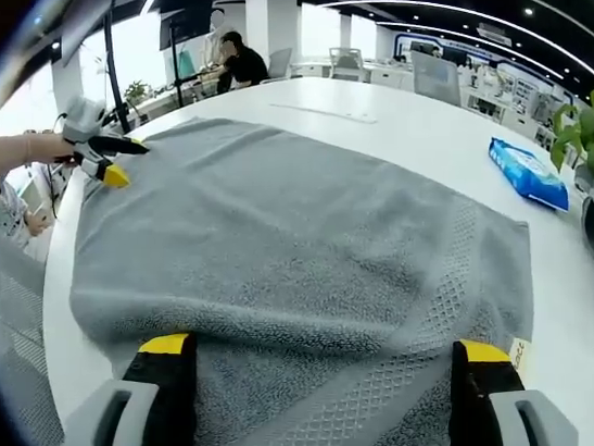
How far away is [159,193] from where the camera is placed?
0.776 feet

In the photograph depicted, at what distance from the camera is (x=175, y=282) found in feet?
0.461

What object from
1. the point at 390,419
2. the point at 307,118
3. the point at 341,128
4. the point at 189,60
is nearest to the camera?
the point at 390,419

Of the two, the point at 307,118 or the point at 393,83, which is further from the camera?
the point at 393,83

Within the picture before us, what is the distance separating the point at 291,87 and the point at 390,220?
0.810 meters

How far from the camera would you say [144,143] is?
41.0 centimetres

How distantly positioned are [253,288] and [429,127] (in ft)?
1.488

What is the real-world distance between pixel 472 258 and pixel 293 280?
9.7 centimetres

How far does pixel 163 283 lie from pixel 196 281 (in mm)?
28

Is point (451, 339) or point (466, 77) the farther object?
point (466, 77)

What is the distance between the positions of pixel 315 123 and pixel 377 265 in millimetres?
332

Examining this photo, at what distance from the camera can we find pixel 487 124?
1.602 ft

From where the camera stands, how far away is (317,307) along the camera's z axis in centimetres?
9.3

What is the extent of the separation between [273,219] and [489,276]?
144 mm

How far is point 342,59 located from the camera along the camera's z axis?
2.011 meters

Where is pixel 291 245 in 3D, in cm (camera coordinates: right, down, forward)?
(-0.3, 1.2, 12.3)

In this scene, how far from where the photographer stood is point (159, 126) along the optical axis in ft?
1.724

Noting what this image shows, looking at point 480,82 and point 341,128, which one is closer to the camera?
point 341,128

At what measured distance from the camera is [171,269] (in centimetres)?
15.0

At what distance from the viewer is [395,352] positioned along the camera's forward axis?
0.074 m

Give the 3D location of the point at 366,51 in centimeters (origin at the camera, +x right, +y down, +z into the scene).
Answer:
(142.6, -386.8, 391.3)

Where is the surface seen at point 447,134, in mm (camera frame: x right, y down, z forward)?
(291, -180, 356)

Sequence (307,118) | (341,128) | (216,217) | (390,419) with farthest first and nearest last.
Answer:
1. (307,118)
2. (341,128)
3. (216,217)
4. (390,419)
